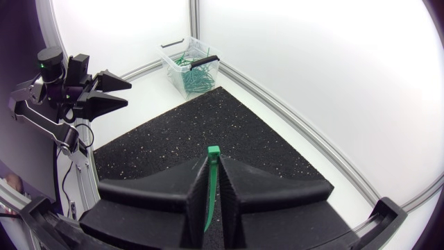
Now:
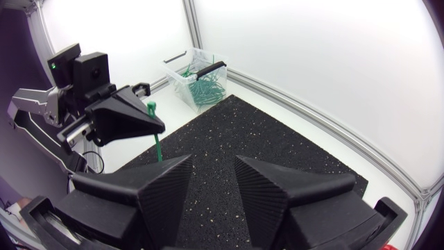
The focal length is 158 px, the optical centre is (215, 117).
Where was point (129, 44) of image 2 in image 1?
[130, 24]
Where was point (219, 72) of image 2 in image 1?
[212, 64]
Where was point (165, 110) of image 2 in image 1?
[156, 91]
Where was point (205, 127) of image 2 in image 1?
[192, 113]
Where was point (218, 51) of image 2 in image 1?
[214, 44]
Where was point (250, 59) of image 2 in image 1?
[242, 56]
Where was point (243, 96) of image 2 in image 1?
[230, 90]
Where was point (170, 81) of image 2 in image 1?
[164, 64]
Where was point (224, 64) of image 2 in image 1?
[217, 59]
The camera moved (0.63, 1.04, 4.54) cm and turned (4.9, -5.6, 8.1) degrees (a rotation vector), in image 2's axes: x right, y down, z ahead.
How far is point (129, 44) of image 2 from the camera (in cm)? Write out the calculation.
In image 1: (130, 24)
Lens distortion: too large to triangulate
Estimated depth ≈ 60.7 cm
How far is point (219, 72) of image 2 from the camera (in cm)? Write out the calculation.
In image 1: (212, 64)
Lens distortion: small
Corrected for the turn = (212, 64) rotated by (-4.9, 5.6, -8.1) degrees = (221, 78)
Disparity in y = 78 - 72 = 6 px, too small to triangulate
Estimated depth ≈ 53.9 cm
